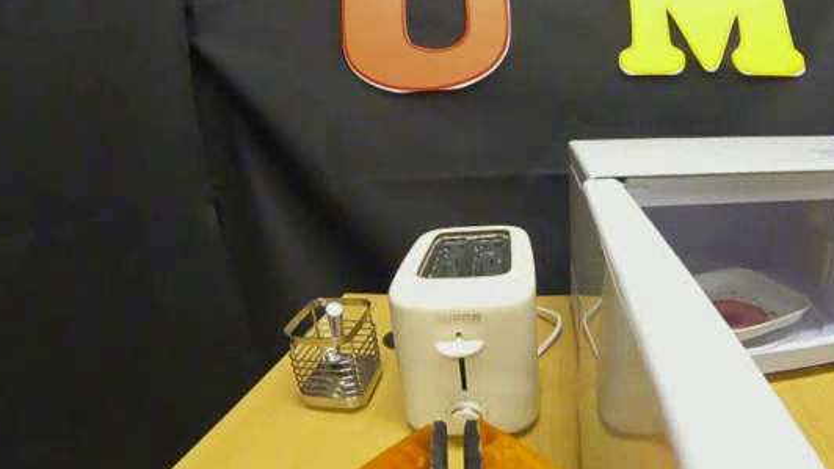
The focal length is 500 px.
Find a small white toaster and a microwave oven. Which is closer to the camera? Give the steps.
Small white toaster: pixel (466, 328), depth ~ 35.2 cm
Microwave oven: pixel (786, 237), depth ~ 51.8 cm
Comparison: 35.2 < 51.8
Closer to the camera: small white toaster
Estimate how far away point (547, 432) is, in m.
0.38
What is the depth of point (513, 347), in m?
0.36
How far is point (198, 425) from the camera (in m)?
0.67
